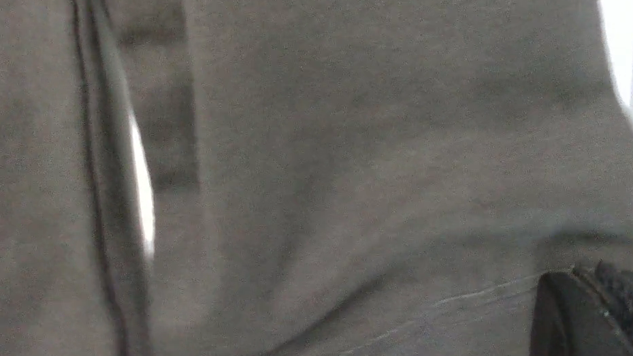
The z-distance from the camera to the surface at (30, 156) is 17.6 centimeters.
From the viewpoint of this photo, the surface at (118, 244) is 18.2 centimeters away.
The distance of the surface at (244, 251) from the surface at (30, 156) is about 6.7 centimeters.
